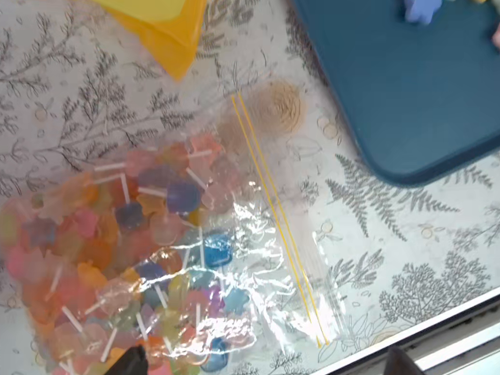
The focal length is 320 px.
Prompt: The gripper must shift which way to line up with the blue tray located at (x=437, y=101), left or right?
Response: For the blue tray, it's right.

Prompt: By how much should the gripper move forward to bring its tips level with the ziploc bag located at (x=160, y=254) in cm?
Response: Roughly 11.5 centimetres ahead of the tips.

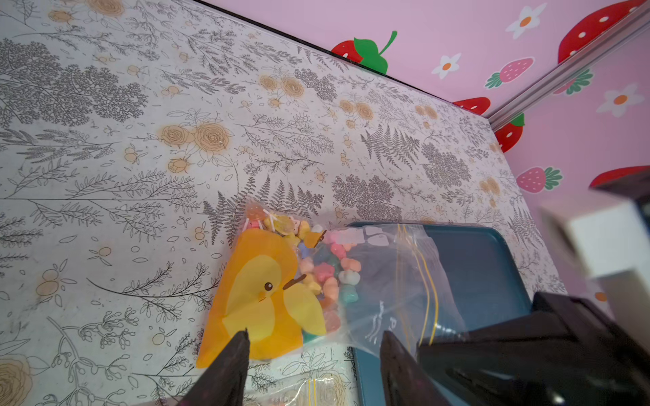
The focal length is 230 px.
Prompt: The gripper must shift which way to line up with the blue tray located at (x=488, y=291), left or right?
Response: For the blue tray, it's right.

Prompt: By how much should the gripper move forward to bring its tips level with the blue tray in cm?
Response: Roughly 21.4 centimetres ahead of the tips.

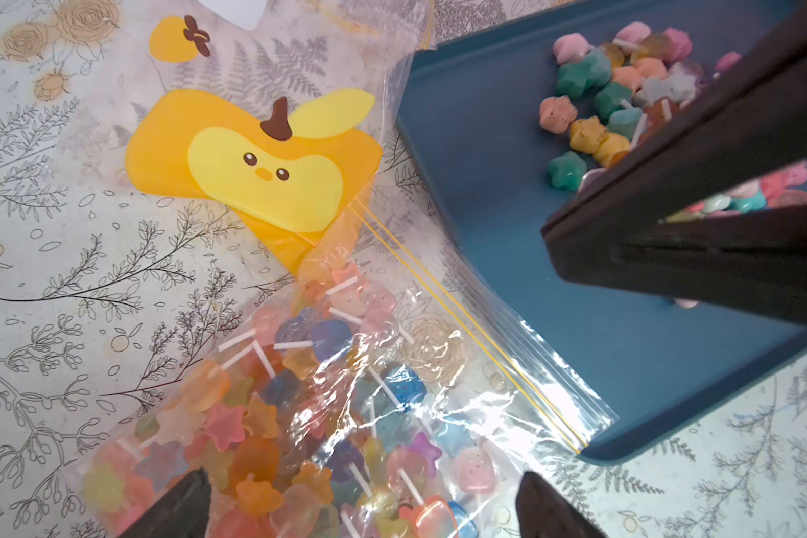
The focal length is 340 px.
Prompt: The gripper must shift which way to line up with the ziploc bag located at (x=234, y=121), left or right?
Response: For the ziploc bag located at (x=234, y=121), it's left.

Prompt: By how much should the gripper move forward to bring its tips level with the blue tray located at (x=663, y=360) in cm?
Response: Roughly 10.3 centimetres ahead of the tips.

